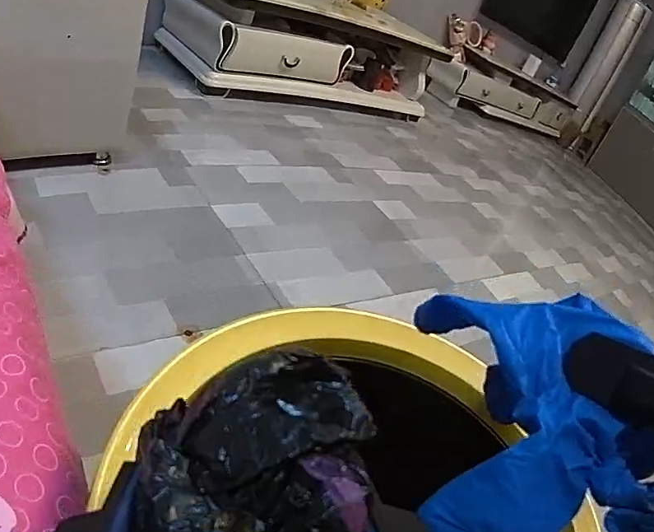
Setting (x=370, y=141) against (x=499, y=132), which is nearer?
(x=370, y=141)

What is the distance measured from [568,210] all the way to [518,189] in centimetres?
49.2

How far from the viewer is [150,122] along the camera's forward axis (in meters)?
1.574

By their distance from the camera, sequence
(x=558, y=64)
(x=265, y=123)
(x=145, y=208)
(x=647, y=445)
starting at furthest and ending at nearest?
(x=558, y=64)
(x=265, y=123)
(x=145, y=208)
(x=647, y=445)

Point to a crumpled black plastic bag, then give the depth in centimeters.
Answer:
(249,495), 9.0 centimeters

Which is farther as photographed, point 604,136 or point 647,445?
point 604,136

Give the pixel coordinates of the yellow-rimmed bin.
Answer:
(109, 470)

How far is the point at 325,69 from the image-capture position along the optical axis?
2.123 meters

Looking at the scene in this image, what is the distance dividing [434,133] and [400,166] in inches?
30.23

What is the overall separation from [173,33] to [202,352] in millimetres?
2222

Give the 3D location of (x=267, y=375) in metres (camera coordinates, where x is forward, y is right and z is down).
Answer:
(0.105, -0.012, 0.023)

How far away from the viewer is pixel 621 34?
12.978ft

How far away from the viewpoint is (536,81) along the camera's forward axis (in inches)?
151.10

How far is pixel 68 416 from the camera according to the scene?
710mm

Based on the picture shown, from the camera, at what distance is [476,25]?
131.09 inches

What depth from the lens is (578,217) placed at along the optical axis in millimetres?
2855

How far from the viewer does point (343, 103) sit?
7.996ft

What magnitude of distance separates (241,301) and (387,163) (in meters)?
1.159

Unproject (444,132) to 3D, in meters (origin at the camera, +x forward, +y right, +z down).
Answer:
(2.805, 0.689, -0.777)
